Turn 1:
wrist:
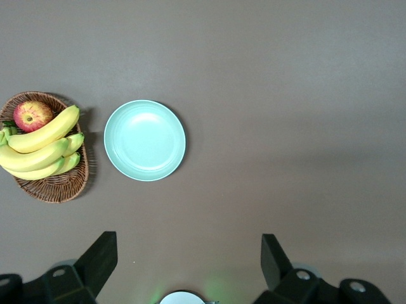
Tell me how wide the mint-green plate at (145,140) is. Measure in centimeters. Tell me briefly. The width of the mint-green plate at (145,140) is 20.0 cm.
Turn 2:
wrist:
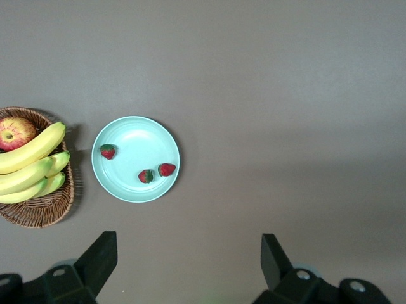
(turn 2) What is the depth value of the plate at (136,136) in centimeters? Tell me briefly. Looking through the camera, the plate at (136,136) is about 56.4 cm away.
